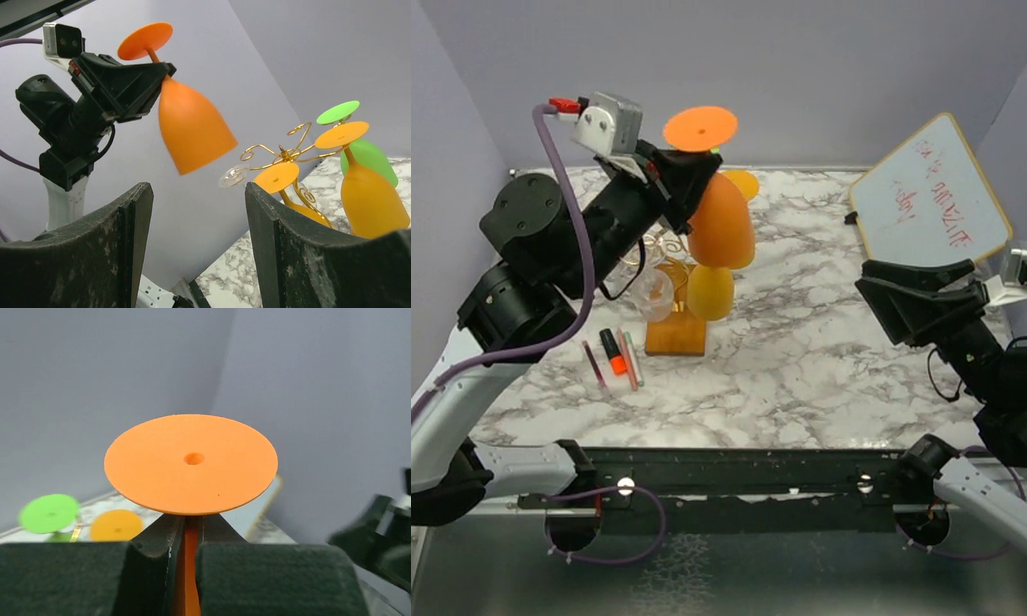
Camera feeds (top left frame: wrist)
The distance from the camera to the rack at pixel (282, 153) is 0.459 m.
